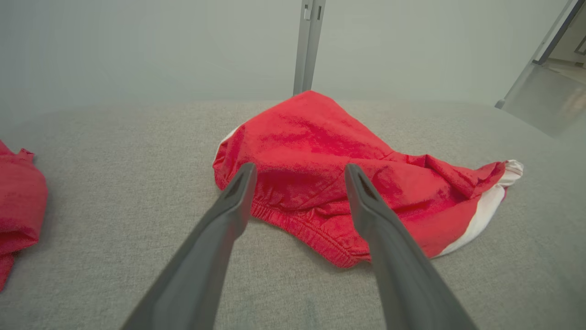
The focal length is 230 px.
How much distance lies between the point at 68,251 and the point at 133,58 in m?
0.581

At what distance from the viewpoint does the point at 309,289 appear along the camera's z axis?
0.598ft

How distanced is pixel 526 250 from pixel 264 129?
1.021 ft

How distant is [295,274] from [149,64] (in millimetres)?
672

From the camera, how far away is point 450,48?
0.780 m

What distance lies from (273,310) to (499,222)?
27.6 cm

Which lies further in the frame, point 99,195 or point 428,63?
point 428,63

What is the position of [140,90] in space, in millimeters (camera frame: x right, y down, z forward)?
(-441, -195, 638)

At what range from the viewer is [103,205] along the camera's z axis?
0.216 metres

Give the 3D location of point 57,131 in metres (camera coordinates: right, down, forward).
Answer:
(-0.337, -0.038, 0.306)

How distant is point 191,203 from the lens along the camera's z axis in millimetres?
227

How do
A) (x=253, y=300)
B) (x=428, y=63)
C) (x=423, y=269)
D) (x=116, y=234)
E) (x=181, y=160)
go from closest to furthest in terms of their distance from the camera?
1. (x=423, y=269)
2. (x=253, y=300)
3. (x=116, y=234)
4. (x=181, y=160)
5. (x=428, y=63)

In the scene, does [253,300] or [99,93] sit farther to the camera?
[99,93]

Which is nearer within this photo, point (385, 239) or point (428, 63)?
point (385, 239)

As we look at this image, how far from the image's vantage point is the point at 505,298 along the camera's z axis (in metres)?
0.196

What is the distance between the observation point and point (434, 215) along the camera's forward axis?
21.9 centimetres

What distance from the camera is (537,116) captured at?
1.710m

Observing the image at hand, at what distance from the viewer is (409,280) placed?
60mm

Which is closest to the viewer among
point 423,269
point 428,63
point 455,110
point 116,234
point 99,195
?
point 423,269

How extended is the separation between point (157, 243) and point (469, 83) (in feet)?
3.798

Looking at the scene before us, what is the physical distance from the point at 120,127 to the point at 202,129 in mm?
118

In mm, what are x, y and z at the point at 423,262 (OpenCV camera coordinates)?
(38, 30, 64)

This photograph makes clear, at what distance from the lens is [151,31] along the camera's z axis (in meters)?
0.557
